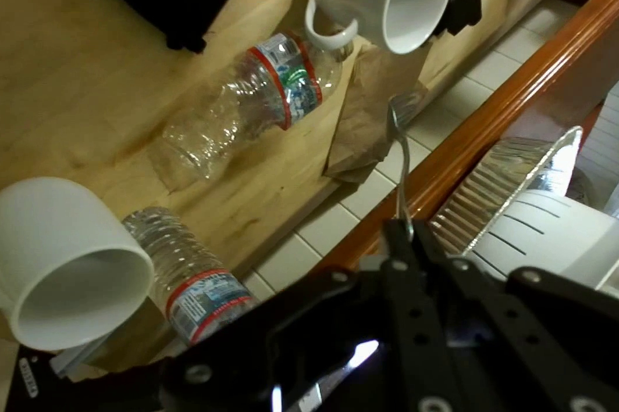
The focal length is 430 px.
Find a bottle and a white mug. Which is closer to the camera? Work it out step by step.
Bottle: pixel (281, 78), depth: about 35.0 cm
White mug: pixel (90, 280), depth: about 30.3 cm
Depths: 30.3 < 35.0
Answer: white mug
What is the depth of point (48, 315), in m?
0.271
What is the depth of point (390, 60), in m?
0.514
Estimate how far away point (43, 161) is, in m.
0.295
